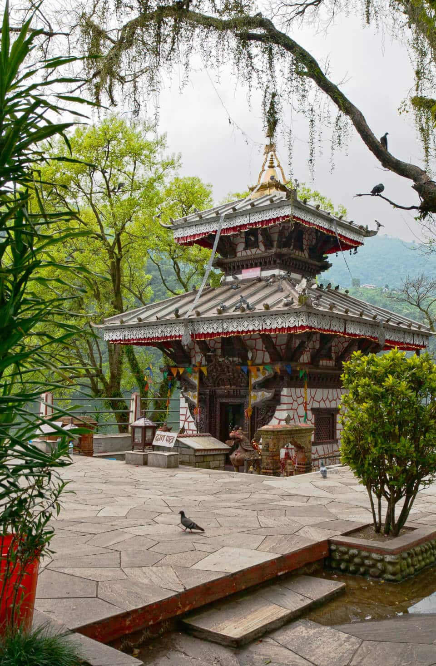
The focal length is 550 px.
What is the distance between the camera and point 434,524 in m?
6.29

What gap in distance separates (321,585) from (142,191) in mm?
18916

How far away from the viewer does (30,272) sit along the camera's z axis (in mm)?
2350

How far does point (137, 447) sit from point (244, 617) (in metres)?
8.42

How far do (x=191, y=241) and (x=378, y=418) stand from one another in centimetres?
1085

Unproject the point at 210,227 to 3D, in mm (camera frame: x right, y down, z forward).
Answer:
(-210, -2785, 14500)

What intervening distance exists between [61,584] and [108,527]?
180 cm

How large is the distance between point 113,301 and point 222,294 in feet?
30.5

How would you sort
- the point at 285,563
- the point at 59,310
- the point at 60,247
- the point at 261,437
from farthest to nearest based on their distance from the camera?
the point at 60,247
the point at 261,437
the point at 285,563
the point at 59,310

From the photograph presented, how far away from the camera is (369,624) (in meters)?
4.17

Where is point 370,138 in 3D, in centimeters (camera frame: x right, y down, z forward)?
(108, -137, 387)

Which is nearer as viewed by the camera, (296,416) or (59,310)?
(59,310)

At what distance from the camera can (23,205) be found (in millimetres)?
2414

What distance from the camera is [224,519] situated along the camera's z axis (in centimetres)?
629

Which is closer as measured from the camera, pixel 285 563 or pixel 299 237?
pixel 285 563

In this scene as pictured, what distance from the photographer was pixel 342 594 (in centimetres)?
483

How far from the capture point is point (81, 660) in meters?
2.69

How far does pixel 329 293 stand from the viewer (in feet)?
49.3

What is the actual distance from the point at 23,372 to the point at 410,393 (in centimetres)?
388

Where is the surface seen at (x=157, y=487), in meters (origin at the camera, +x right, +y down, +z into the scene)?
(-0.95, 2.41, 8.57)

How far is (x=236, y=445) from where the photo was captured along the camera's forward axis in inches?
524

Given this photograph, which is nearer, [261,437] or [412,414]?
[412,414]

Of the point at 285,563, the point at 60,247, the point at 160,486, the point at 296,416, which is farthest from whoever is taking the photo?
the point at 60,247
